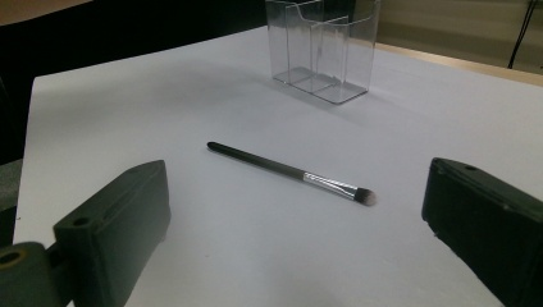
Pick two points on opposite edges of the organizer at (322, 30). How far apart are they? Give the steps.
Physical span ≈ 12.9 cm
Opposite edges: (270, 51), (373, 51)
Apparent span = 373 - 270 = 103 px
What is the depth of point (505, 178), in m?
0.199
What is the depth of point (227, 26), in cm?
99.5
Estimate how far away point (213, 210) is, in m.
0.198
